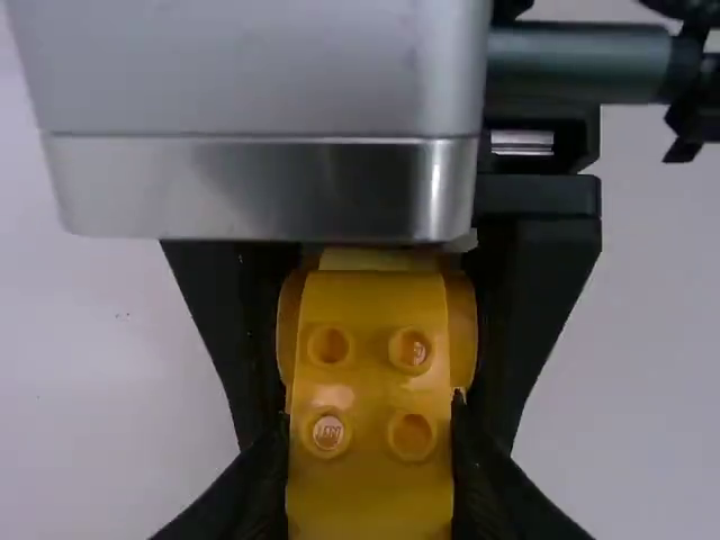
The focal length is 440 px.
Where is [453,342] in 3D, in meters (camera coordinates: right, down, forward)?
(0.019, 0.016, 0.101)

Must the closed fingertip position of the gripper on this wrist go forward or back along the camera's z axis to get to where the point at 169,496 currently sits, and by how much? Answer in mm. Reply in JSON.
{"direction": "forward", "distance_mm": 39}

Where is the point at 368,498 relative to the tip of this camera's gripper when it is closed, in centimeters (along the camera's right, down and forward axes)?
(-0.1, 0.8, -1.2)

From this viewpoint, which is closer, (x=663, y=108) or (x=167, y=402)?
(x=167, y=402)

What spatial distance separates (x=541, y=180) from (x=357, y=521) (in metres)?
0.077

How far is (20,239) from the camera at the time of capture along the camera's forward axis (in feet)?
0.559

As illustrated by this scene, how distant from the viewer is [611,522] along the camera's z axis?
12.9cm

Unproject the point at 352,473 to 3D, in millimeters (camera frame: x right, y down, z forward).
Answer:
(-3, 38, 83)

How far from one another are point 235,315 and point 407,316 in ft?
0.130

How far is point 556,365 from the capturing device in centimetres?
14.7

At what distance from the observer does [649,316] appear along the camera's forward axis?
6.04 inches

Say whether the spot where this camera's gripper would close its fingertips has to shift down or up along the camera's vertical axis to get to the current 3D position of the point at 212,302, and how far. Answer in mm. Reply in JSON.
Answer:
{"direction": "up", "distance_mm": 28}

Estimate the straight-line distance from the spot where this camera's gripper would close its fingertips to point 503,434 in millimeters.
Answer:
35

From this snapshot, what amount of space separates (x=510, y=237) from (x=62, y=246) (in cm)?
16.7

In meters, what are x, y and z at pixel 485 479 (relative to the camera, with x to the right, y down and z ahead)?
(0.017, 0.030, 0.064)

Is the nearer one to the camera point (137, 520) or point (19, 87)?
point (137, 520)

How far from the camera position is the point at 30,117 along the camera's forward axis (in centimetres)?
19.4

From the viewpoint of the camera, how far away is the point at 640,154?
0.180 m

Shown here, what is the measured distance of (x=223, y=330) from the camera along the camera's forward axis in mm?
102

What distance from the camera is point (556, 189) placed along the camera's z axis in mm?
91

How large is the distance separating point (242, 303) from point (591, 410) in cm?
11.6

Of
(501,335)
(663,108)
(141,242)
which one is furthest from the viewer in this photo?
(663,108)

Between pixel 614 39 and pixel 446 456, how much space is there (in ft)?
0.251

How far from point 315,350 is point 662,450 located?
12.0 centimetres

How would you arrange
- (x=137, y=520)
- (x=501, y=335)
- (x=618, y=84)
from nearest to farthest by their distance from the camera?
1. (x=618, y=84)
2. (x=501, y=335)
3. (x=137, y=520)

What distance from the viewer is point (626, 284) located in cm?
15.8
